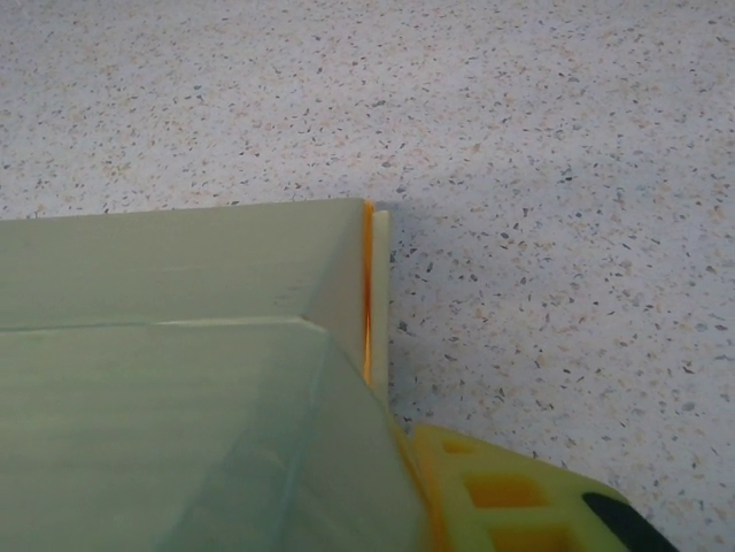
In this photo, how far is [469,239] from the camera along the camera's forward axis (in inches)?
7.41

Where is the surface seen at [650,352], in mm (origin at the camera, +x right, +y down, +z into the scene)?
(99, 25, 157)

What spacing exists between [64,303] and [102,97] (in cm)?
24.6

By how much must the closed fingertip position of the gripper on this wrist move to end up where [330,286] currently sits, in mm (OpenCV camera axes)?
(-8, -34, -15)

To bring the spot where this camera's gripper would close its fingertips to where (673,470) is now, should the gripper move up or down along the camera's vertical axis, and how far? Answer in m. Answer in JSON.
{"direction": "down", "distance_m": 0.024}

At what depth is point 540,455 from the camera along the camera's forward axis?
14.4 centimetres

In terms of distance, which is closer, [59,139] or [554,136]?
[554,136]

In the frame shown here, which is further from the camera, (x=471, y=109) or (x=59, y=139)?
(x=59, y=139)

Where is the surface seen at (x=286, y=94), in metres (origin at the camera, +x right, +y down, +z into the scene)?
(-0.046, -0.102, 0.247)

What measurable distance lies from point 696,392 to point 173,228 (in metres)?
0.177

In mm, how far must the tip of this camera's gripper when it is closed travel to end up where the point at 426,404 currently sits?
66

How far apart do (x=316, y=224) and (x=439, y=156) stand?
4.39 inches

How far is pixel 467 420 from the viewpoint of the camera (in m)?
0.152

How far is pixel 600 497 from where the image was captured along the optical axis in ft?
0.202

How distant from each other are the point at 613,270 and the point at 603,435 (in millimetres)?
65

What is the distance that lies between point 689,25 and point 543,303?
0.198 metres

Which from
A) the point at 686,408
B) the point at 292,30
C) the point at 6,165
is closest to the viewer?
the point at 686,408

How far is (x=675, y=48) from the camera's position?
236 millimetres

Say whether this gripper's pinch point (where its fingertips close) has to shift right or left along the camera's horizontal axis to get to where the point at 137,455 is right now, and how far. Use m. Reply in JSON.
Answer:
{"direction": "left", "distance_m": 0.023}

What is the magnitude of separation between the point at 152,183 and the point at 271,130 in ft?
0.215

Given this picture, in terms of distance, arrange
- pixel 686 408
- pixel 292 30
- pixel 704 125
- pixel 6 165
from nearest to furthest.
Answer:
pixel 686 408 → pixel 704 125 → pixel 6 165 → pixel 292 30

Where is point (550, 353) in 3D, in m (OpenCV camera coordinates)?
(0.065, 0.026, 0.161)

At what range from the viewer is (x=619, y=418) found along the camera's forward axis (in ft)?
0.484

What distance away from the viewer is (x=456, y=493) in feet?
0.208

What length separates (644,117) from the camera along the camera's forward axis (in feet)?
0.701

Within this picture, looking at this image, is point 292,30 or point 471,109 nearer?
point 471,109

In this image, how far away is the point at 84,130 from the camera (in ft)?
0.818
